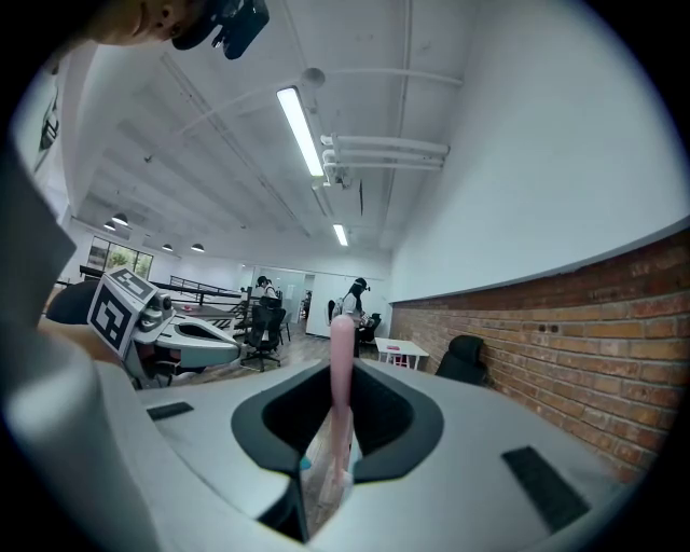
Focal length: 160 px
How much further away from here is pixel [354, 246] than pixel [481, 273]?

About 4.16 meters.

Is pixel [250, 343] nearer than 1 meter to the camera or not?

No.

How far off is pixel [265, 311] from whoever took this picture?

About 2.20 meters.

Compare the depth of pixel [286, 230] and pixel [389, 206]; which is closer to the camera?

Pixel [389, 206].

Work out how far pixel [332, 146] is from pixel [354, 246].

About 3.57 meters.

How far is pixel [332, 146] from me, looking through this camera?

About 1.46 meters.

Can you measure pixel [481, 273] to pixel [250, 343]?

About 2.75 meters.

